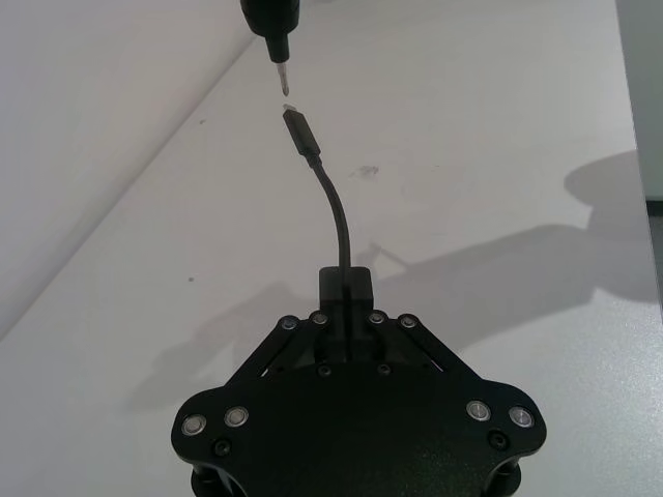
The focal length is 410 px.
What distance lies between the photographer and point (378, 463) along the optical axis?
0.09 metres

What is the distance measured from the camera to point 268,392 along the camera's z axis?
109 mm

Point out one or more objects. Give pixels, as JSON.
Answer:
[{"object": "cable", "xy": [334, 207]}]

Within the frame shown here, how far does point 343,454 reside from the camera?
0.09m
